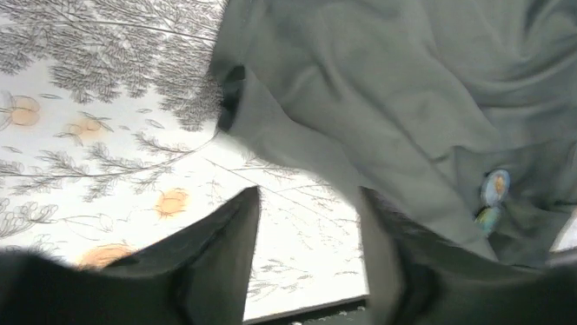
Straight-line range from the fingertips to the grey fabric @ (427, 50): 20.1 cm.
